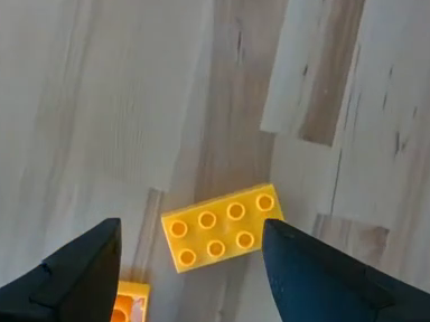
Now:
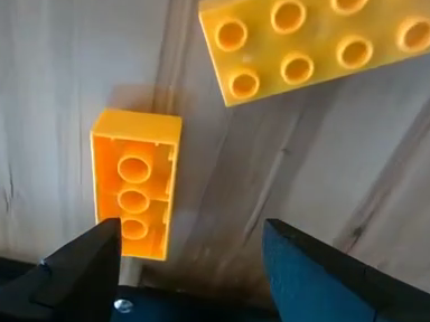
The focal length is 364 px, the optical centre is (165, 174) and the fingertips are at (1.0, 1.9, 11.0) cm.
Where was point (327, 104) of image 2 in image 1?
[243, 276]
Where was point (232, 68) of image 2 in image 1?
[180, 247]
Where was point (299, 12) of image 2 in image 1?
[212, 218]
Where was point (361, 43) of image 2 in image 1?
[247, 234]
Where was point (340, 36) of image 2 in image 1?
[236, 231]
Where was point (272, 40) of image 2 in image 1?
[200, 232]
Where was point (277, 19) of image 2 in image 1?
[201, 221]
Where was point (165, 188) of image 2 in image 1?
out of view
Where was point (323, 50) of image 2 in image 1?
[228, 238]
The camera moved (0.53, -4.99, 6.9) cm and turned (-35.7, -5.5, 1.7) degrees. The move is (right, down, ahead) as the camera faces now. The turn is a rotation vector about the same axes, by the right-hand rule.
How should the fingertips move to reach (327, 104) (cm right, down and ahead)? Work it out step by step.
Match in image 1: (243, 276)
Lens distortion: small
Without the rotation = (243, 276) rotated by (35.7, 5.5, -1.7) degrees = (284, 37)
Parallax in y = 37 − 104 = -67 px
Pixels from centre = 37 − 174 = -137 px
Depth = (focal length × move down − pixels from centre × move ahead) ÷ parallax = (364 × (-4.99) − (-137) × 6.9) ÷ (-67) = (-1816.36 − (-945.3)) ÷ (-67) = -871.06 ÷ (-67) = 13.0 cm
Right of the camera = (x − centre x) × depth ÷ focal length = (327 − 165) × 13.0 ÷ 364 = 5.8 cm
Down from the camera = (y − centre y) × depth ÷ focal length = (104 − 174) × 13.0 ÷ 364 = -2.5 cm
From the fingertips = (right, down, depth) − fingertips = (5.8, -2.5, 13.0) − (1.0, 1.9, 11.0) = (4.8, -4.4, 2.0) cm
Between the fingers? no
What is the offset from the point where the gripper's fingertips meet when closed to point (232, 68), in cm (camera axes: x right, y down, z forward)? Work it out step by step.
Match in image 1: (180, 247)
Lens distortion: small
Without the rotation = (180, 247) rotated by (35.7, 5.5, -1.7) degrees = (218, 7)
Parallax in y = 7 − 68 = -61 px
Pixels from centre = 7 − 174 = -167 px
Depth = (focal length × move down − pixels from centre × move ahead) ÷ parallax = (364 × (-4.99) − (-167) × 6.9) ÷ (-61) = (-1816.36 − (-1152.3)) ÷ (-61) = -664.06 ÷ (-61) = 10.9 cm
Right of the camera = (x − centre x) × depth ÷ focal length = (232 − 165) × 10.9 ÷ 364 = 2.0 cm
Down from the camera = (y − centre y) × depth ÷ focal length = (68 − 174) × 10.9 ÷ 364 = -3.2 cm
From the fingertips = (right, down, depth) − fingertips = (2.0, -3.2, 10.9) − (1.0, 1.9, 11.0) = (1.0, -5.1, -0.1) cm
Between the fingers? no
